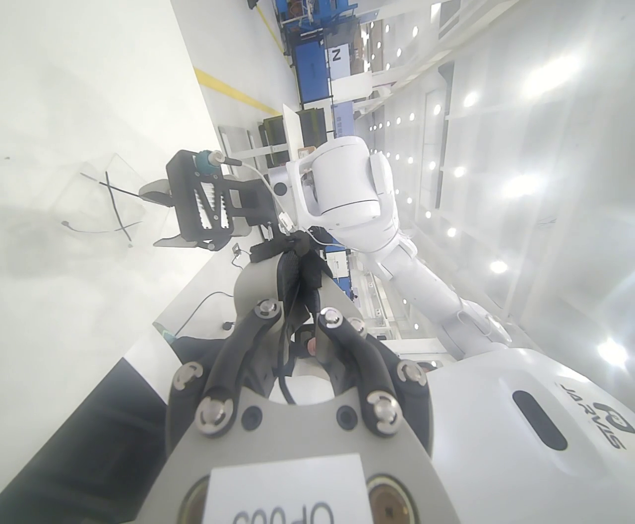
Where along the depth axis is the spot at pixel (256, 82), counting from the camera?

292 centimetres

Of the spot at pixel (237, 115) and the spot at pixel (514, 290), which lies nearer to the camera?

The spot at pixel (237, 115)

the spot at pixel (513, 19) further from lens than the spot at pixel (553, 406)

Yes

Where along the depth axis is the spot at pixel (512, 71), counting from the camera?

351 centimetres

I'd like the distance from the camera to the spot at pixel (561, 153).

311 centimetres

